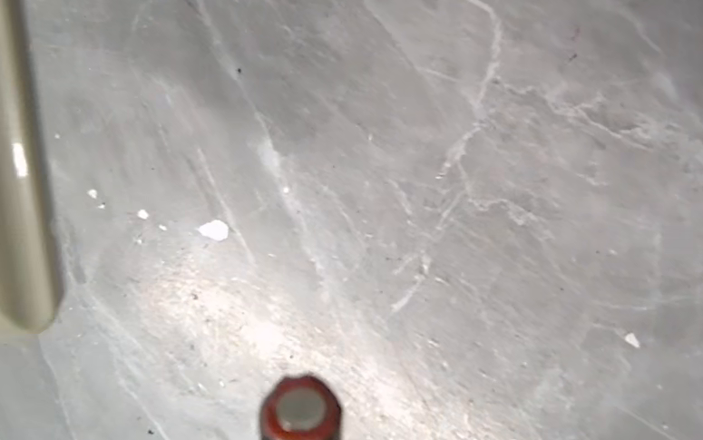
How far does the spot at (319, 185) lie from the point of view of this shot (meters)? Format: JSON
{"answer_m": 0.260}

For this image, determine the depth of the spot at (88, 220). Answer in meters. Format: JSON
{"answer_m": 0.282}

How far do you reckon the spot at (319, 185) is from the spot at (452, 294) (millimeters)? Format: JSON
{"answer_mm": 70}

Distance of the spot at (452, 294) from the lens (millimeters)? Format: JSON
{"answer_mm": 258}

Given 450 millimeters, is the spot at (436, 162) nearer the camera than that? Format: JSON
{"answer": true}

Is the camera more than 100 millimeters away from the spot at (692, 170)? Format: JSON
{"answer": true}

